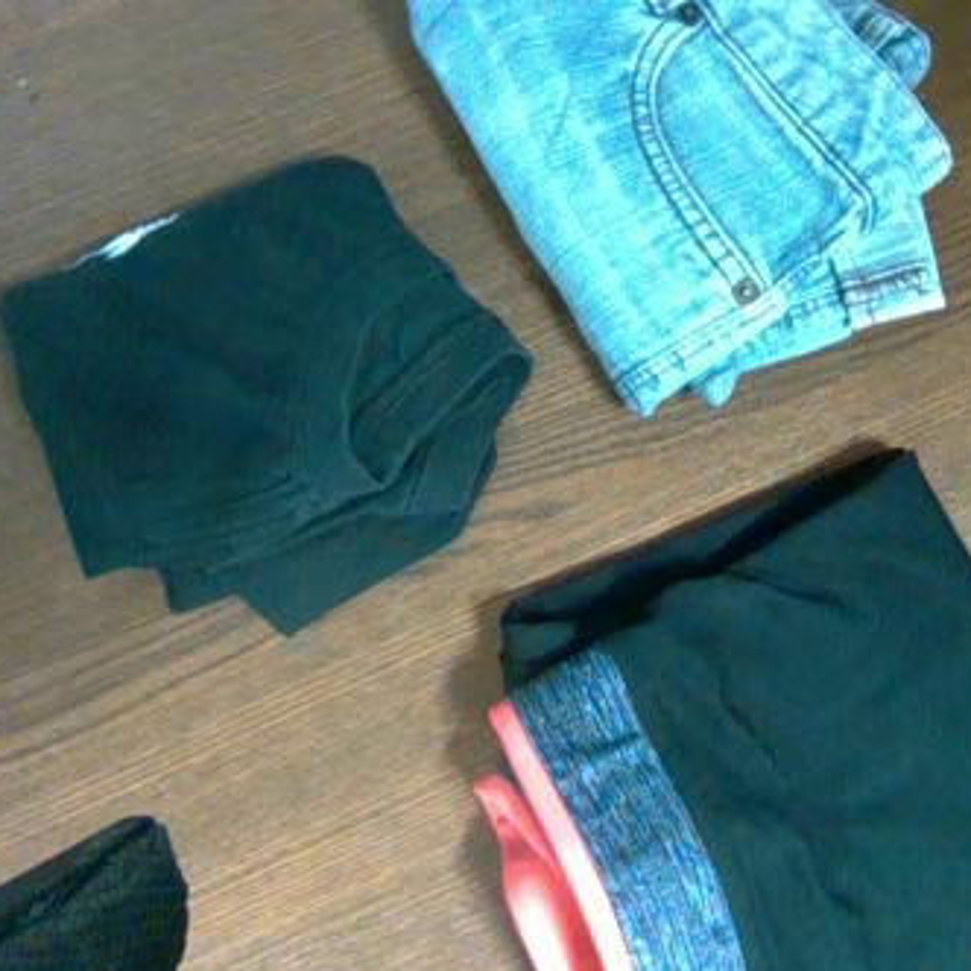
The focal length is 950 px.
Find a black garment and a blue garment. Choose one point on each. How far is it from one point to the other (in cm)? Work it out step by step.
Black garment: pixel (270, 369), depth ≈ 33.8 cm
Blue garment: pixel (712, 147), depth ≈ 35.1 cm
Gap in the image plane ≈ 17.9 cm
Depth gap = 35.1 − 33.8 = 1.3 cm
Straight-line distance = √(gap in the image plane² + depth gap²) = √(17.9² + 1.3²) = 17.9 cm
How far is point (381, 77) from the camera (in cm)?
39.6
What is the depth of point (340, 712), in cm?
35.0
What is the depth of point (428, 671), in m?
0.354
